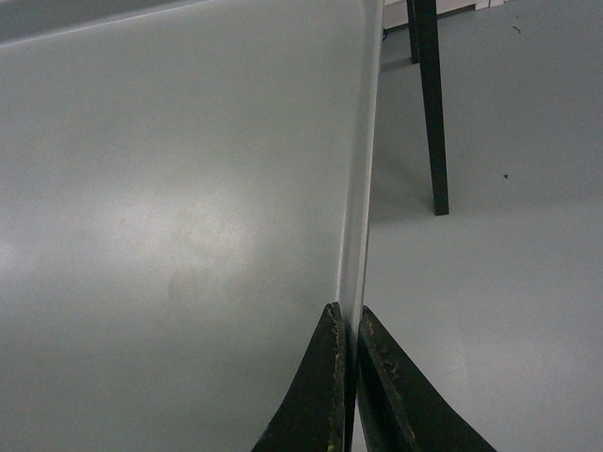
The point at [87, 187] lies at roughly 14.5 centimetres from the camera.
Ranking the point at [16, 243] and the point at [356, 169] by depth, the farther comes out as the point at [16, 243].
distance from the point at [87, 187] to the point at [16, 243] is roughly 3.7 centimetres
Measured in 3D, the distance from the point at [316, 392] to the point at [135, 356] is 7.6 centimetres.
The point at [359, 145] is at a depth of 11.9 centimetres.
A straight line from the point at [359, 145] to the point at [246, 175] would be 3.9 centimetres long.
